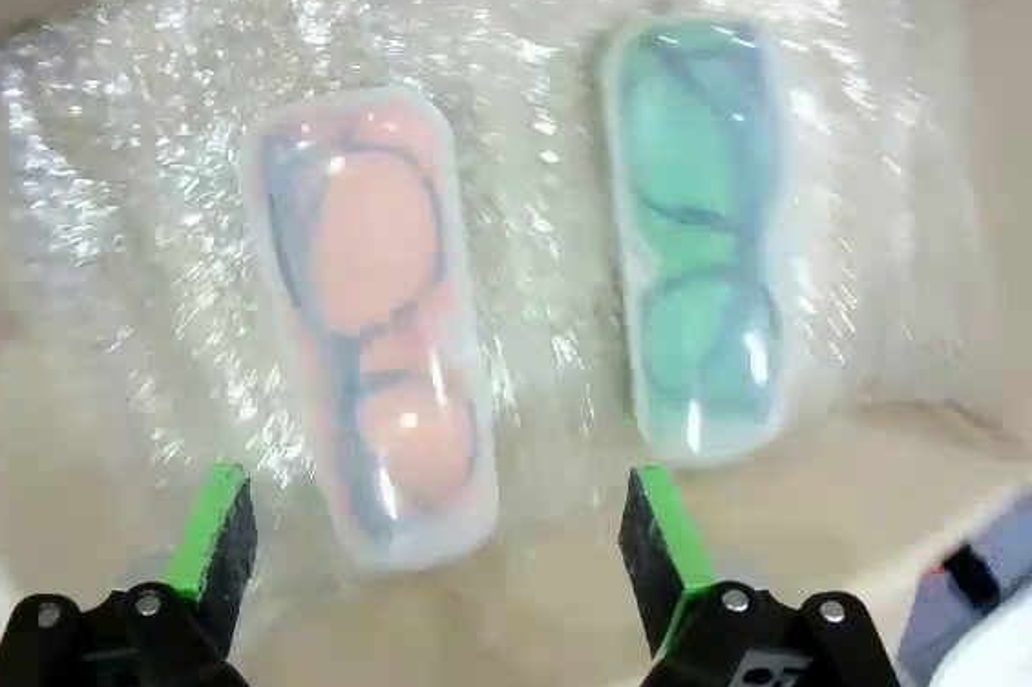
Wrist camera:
Operator: The pale pink pack at pixel column 371, row 320 from the mint-green pack at pixel column 702, row 238, distance? A rough figure will do.
Robot: Roughly 0.11 metres
Operator: Please report the distance between the lens and the bubble-wrap sheet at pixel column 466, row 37. A rough figure will do.
Robot: Roughly 0.19 metres
Operator: the pale pink pack at pixel column 371, row 320 how wide
A rough figure will do.
Robot: Roughly 0.07 metres
Operator: Camera distance of the pale pink pack at pixel column 371, row 320? A rough figure will do.
Robot: Roughly 0.22 metres
